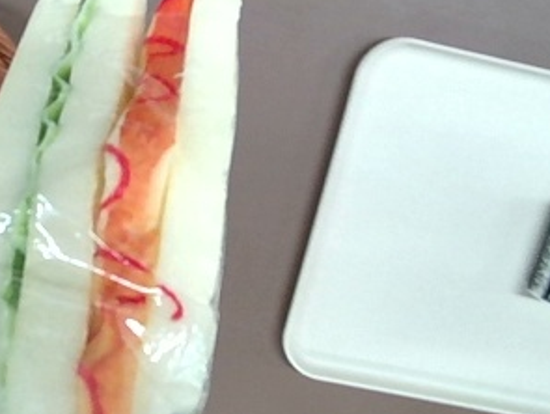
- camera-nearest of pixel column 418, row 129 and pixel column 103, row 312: pixel column 103, row 312
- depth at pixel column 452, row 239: 22.7 inches
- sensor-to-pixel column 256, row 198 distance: 21.4 inches
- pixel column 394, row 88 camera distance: 20.9 inches
